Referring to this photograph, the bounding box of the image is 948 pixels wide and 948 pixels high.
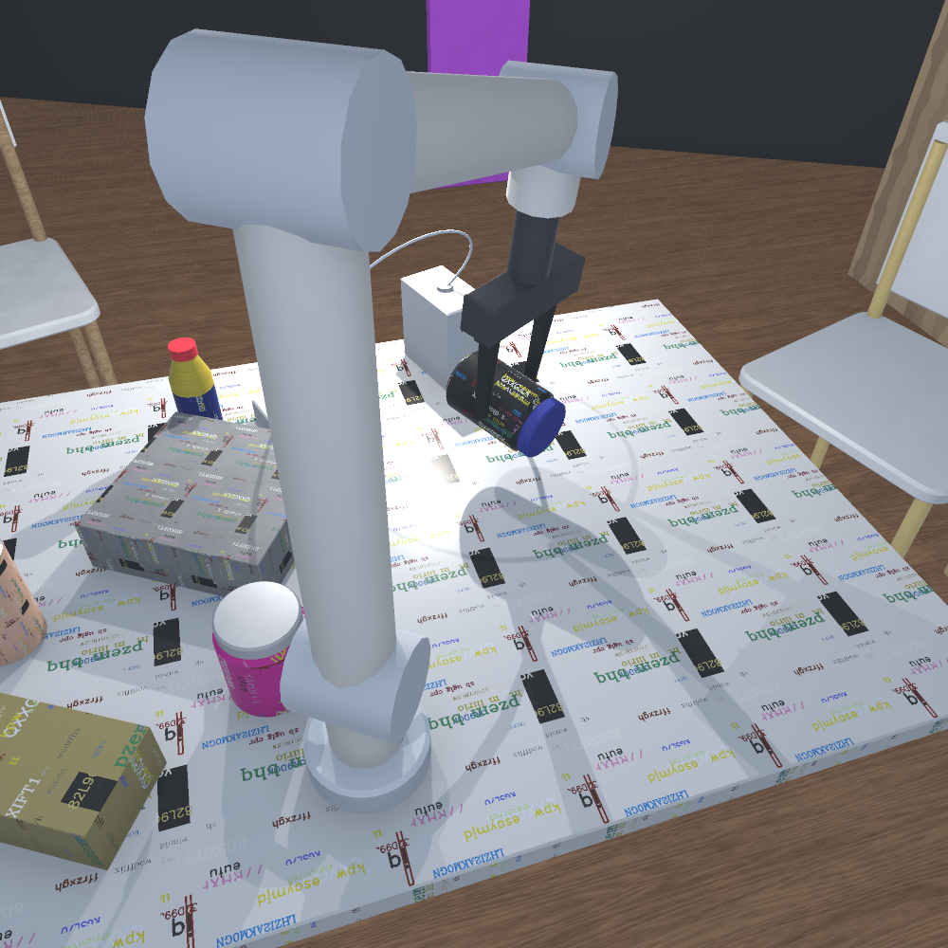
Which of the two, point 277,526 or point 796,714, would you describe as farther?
point 277,526

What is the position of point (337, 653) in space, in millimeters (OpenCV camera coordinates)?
(-91, 120, 540)

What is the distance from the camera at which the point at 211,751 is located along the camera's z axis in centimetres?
68.8

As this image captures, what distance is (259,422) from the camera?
102.2cm

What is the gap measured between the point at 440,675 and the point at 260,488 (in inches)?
10.76

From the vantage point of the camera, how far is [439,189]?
3282mm

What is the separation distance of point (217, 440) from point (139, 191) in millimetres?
2783

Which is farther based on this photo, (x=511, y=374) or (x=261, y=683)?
(x=511, y=374)

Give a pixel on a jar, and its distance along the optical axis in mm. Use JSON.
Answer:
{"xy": [256, 643], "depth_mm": 650}

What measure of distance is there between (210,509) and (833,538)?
0.665m

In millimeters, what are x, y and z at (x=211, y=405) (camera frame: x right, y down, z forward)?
(-308, -81, 946)

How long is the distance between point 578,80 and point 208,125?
15.42 inches

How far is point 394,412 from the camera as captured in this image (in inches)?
40.95

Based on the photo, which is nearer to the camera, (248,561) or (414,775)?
(414,775)

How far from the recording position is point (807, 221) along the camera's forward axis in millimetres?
3103

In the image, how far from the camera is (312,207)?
32.2 cm

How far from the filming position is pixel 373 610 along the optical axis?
0.521m

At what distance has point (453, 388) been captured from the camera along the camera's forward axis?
88.0cm
